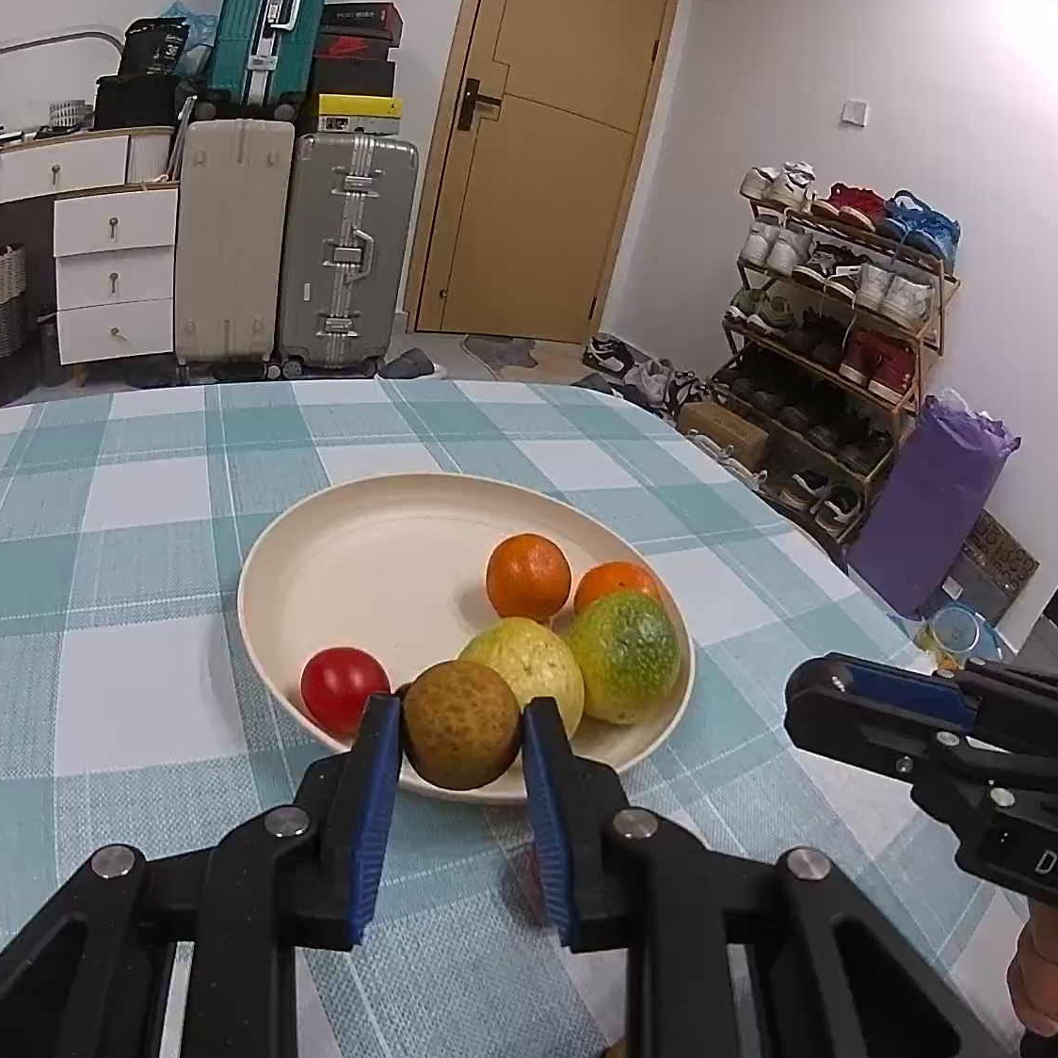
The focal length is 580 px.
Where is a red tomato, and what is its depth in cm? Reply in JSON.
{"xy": [338, 679], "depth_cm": 18.8}
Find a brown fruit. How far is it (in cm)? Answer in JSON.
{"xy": [458, 704], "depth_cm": 11.5}
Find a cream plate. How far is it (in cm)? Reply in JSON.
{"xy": [375, 564], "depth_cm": 28.1}
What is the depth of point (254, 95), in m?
1.068
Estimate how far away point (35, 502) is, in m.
0.274
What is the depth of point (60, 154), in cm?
90.6
